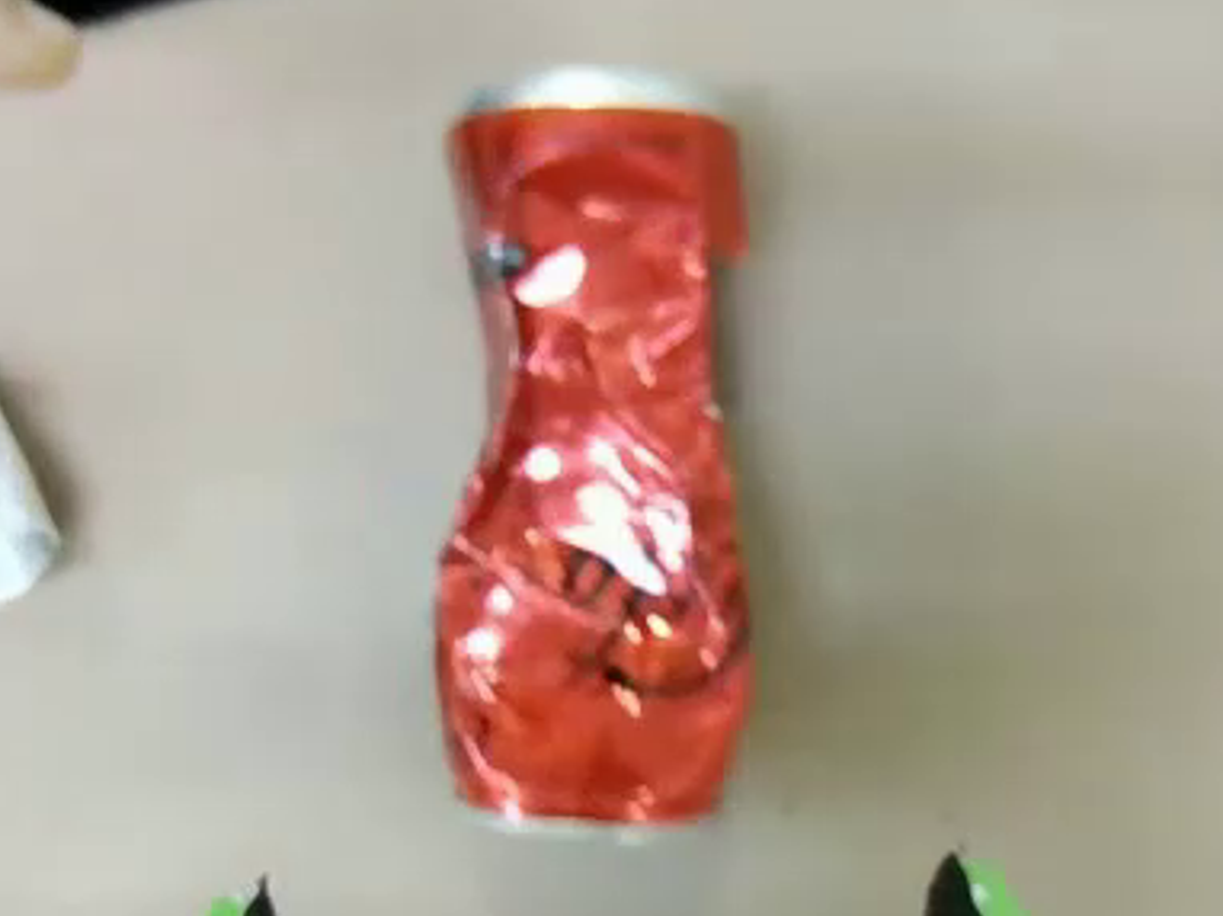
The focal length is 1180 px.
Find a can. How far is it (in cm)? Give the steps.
Position in the image: (600, 462)
Endpoints: (592, 68), (592, 821)
Apparent span = 821 − 68 = 753 px
Physical span ≈ 12.4 cm
Depth = focal length × physical span ÷ apparent span = 1180 × 12.4 ÷ 753 = 19.4 cm
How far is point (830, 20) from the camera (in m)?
0.20
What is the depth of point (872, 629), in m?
0.22
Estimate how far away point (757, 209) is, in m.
0.21
